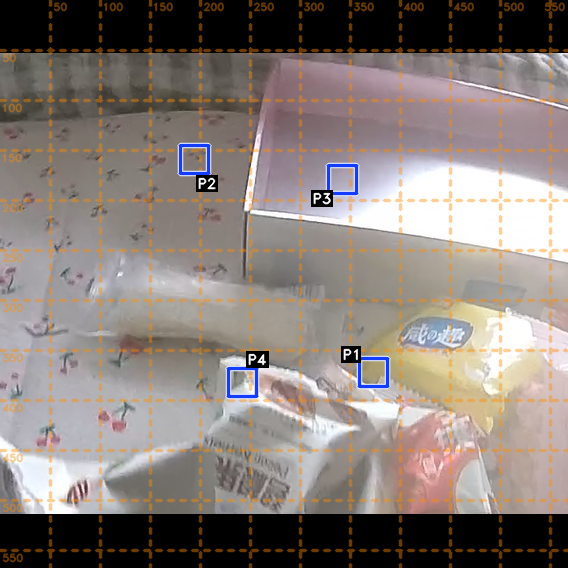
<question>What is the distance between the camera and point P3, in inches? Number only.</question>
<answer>14.7</answer>
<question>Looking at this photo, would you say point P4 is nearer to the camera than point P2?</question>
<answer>yes</answer>
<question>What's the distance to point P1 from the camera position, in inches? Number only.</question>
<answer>10.1</answer>
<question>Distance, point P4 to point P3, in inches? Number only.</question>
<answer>7.9</answer>
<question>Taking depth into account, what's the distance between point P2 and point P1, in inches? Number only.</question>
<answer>7.8</answer>
